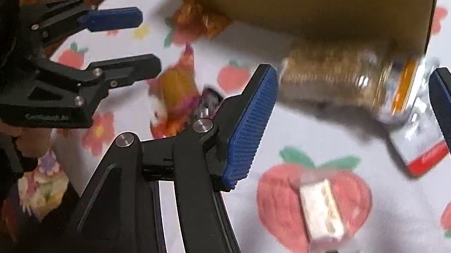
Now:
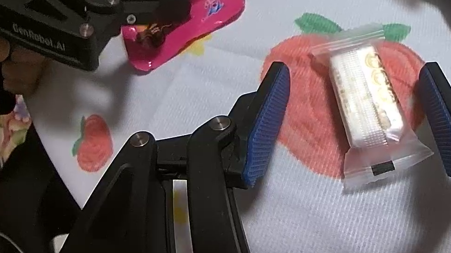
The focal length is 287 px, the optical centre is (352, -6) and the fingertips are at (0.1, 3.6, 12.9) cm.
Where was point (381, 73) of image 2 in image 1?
[331, 199]
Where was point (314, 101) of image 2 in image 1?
[292, 209]
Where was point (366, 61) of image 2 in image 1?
[321, 192]
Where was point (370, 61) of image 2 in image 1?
[324, 191]
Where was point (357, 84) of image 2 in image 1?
[316, 205]
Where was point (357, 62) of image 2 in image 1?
[316, 192]
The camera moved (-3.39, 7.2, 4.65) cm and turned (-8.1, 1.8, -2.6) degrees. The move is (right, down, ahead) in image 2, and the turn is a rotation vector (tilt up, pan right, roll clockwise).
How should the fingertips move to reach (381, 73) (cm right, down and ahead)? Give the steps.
In image 1: (331, 199)
Lens distortion: too large to triangulate
Depth ≈ 11.1 cm
Right of the camera = (x - centre x) × depth / focal length = (381 - 352) × 11.1 / 287 = 1.1 cm
Down from the camera = (y - centre y) × depth / focal length = (73 - (-6)) × 11.1 / 287 = 3.1 cm
From the fingertips = (right, down, depth) - fingertips = (1.1, 3.1, 11.1) - (0.1, 3.6, 12.9) = (1.0, -0.5, -1.8) cm
Is that point where the fingertips would close? yes
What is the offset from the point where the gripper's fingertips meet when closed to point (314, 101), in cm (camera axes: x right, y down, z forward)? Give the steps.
In image 1: (292, 209)
Lens distortion: too large to triangulate
Depth ≈ 11.6 cm
Right of the camera ≈ -1.6 cm
Down from the camera ≈ 4.6 cm
From the fingertips = (right, down, depth) - fingertips = (-1.6, 4.6, 11.6) - (0.1, 3.6, 12.9) = (-1.7, 1.0, -1.3) cm
Is that point where the fingertips would close? yes
